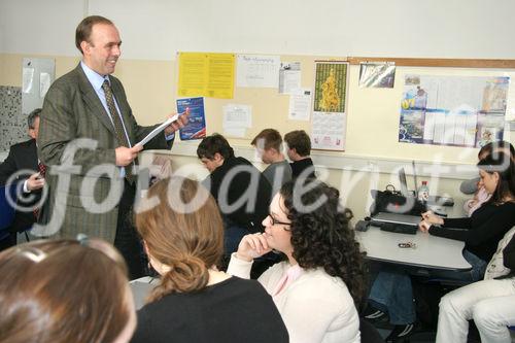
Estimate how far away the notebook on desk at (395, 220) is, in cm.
320.5
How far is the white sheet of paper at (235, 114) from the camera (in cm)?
470.7
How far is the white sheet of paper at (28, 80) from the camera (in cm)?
525.8
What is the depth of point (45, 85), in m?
5.21
